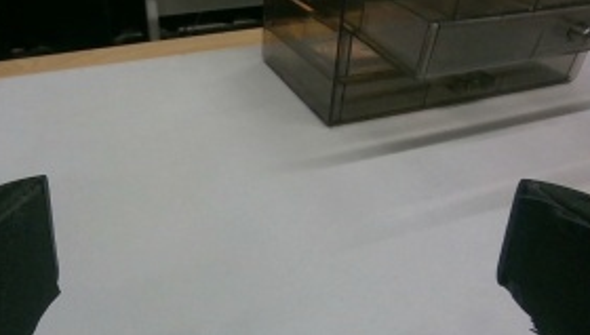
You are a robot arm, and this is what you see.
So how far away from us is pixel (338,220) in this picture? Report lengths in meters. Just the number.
0.257
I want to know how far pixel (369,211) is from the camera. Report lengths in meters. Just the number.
0.265
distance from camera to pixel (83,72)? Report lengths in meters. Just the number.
0.390
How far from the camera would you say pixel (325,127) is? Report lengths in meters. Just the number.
0.337
